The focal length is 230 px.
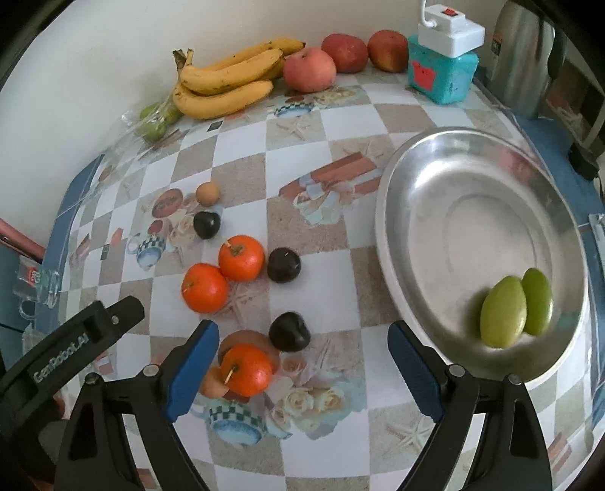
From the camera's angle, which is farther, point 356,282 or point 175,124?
point 175,124

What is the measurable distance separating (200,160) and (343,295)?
236 millimetres

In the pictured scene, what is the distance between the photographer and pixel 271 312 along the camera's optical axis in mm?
177

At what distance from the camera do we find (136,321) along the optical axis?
12.0 centimetres

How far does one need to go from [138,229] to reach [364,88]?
36.0 centimetres

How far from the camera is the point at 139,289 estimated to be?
0.214 metres

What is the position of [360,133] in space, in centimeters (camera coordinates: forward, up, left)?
(21.8, 13.6, -6.3)

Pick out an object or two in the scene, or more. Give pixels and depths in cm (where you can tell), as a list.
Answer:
- small tan-brown fruit (212,383): 14.4 cm
- small brown round fruit (207,193): 21.0 cm
- clear plastic wrap (154,121)
- small orange tangerine (247,370): 13.8 cm
- checkered printed oilcloth (303,158): 21.9 cm
- round shiny metal plate (415,189): 17.8 cm

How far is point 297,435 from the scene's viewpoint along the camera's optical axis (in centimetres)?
13.8

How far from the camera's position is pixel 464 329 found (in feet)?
0.456

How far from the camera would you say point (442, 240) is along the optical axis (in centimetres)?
16.6

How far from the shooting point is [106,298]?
0.732ft

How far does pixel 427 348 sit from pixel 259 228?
16.5cm

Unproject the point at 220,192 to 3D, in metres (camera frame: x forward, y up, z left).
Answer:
(0.228, 0.071, 0.086)

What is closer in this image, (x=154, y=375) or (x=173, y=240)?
(x=154, y=375)

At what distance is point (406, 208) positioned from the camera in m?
0.174

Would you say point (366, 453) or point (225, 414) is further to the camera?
point (225, 414)

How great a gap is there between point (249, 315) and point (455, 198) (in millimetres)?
210
